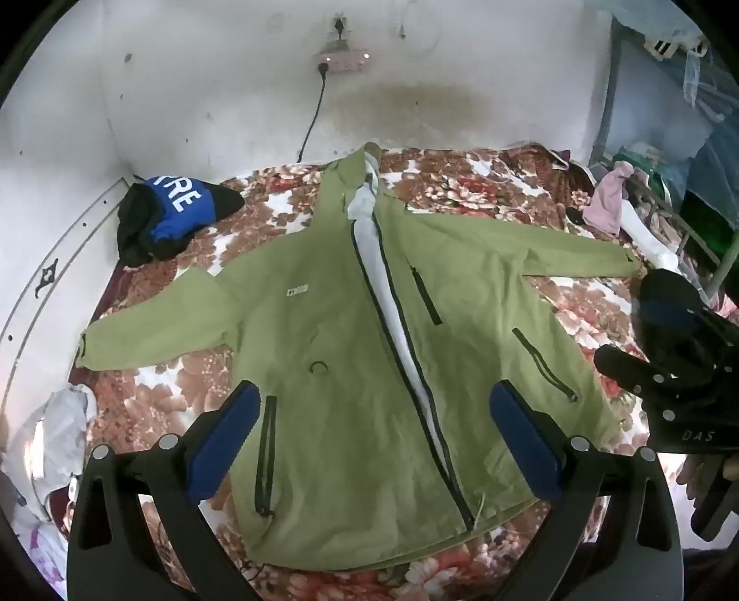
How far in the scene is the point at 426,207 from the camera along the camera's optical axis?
838 mm

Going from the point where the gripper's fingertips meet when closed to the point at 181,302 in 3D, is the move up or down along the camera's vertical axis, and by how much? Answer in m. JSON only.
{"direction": "up", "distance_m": 0.045}

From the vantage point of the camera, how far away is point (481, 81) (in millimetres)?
750

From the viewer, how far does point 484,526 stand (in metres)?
0.28

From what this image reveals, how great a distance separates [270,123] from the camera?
81.6 centimetres

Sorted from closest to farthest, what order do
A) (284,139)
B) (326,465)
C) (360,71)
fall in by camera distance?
(326,465)
(360,71)
(284,139)

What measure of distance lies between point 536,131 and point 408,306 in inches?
40.51

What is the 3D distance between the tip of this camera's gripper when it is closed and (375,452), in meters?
0.30

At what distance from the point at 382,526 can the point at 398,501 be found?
4.2cm

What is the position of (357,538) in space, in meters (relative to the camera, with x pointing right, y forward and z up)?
(-0.022, 0.280, -0.301)

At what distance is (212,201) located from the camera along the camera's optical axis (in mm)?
789

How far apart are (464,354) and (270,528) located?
0.42 m

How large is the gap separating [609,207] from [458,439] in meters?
1.08

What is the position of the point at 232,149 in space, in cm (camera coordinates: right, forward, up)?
(-53.4, 85.7, 58.9)

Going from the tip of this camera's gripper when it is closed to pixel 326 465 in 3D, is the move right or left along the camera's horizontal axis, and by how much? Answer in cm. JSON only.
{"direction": "left", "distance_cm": 6.8}

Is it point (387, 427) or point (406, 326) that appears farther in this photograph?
point (406, 326)

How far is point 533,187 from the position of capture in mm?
897

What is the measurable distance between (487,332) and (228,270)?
0.60 metres

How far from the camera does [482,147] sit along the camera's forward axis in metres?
0.97

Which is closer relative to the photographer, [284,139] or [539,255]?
[539,255]

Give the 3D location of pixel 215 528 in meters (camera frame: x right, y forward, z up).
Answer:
(-0.236, 0.276, -0.329)

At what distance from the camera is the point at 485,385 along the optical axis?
432 mm

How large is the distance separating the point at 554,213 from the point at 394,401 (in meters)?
0.87

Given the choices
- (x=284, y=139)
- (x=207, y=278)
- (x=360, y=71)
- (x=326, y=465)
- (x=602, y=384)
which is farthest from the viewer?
(x=284, y=139)

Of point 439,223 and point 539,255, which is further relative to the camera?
point 439,223

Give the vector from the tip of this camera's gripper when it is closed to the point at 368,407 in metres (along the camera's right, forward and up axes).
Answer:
(-0.009, 0.295, -0.122)

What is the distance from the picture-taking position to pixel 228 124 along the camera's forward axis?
779 millimetres
